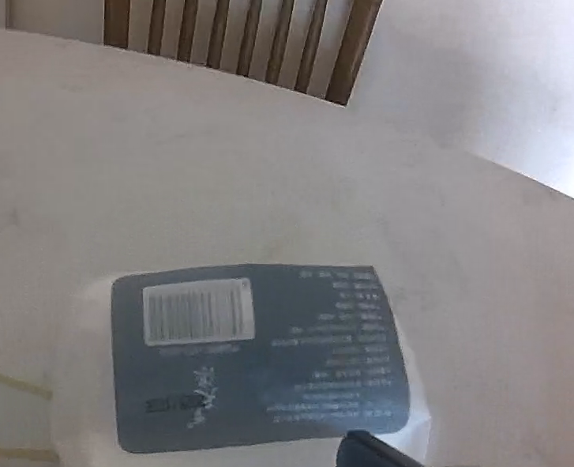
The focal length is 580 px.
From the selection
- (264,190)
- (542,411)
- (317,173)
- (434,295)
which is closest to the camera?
(542,411)

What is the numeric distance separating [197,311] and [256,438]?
42 mm

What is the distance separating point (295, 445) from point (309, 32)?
0.922 meters

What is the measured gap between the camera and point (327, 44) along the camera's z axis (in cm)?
100.4

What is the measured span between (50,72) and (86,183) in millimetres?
140

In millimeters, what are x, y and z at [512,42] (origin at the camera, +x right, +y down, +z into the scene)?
(429, -353, 994)

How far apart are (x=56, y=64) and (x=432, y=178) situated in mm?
279

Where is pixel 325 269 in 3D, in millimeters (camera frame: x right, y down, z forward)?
(13, 11, 191)

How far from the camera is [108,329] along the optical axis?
6.59 inches

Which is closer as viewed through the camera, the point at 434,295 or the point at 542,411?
the point at 542,411

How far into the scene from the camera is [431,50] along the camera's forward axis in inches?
40.61

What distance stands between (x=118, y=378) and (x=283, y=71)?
93.9 cm

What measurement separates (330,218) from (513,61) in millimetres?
861

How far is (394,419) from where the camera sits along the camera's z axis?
180 millimetres

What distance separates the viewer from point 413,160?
16.04 inches

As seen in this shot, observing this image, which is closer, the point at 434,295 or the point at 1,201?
the point at 1,201

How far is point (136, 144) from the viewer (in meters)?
0.336

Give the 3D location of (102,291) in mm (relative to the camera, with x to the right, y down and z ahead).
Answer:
(-57, 18, 174)

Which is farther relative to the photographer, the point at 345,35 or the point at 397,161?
the point at 345,35

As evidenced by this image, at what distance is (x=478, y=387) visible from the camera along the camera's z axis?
0.259 meters

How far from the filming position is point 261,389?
0.566ft

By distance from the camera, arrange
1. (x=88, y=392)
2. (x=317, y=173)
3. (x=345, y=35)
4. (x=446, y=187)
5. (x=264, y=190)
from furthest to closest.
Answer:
(x=345, y=35) → (x=446, y=187) → (x=317, y=173) → (x=264, y=190) → (x=88, y=392)

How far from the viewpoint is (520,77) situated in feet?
3.386
